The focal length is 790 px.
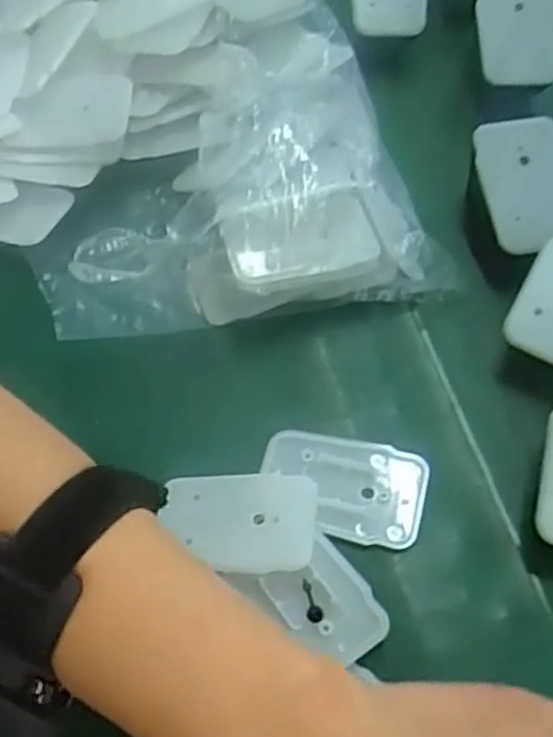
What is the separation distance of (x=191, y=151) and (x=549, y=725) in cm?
31.9

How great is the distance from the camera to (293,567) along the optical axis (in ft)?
1.004

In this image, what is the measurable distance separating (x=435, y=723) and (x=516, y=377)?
0.197 m

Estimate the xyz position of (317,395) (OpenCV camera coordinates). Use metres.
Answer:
(0.019, 0.013, 0.369)

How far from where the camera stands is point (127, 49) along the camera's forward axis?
16.50 inches

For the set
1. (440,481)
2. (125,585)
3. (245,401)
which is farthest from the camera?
(245,401)

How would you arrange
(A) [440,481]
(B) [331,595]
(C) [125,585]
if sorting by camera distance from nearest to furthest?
(C) [125,585] < (B) [331,595] < (A) [440,481]

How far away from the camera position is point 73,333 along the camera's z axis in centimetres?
38.5

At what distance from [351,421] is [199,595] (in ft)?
0.463

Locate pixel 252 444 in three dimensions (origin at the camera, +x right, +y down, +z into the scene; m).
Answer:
(-0.011, 0.036, 0.375)

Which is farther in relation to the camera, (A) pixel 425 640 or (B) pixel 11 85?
(B) pixel 11 85

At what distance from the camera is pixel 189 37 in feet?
1.392

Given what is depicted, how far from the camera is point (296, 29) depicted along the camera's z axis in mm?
435

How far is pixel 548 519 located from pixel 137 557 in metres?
0.165

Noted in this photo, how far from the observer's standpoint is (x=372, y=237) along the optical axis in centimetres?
37.3

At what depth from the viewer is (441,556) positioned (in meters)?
0.322

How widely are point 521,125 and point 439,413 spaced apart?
0.149m

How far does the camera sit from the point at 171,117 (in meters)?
0.427

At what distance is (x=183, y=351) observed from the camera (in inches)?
15.11

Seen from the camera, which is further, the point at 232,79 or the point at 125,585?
the point at 232,79

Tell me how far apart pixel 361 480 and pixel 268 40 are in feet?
0.798

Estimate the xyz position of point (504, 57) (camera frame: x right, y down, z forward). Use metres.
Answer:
(0.122, -0.166, 0.448)

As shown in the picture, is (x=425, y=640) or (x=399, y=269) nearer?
(x=425, y=640)
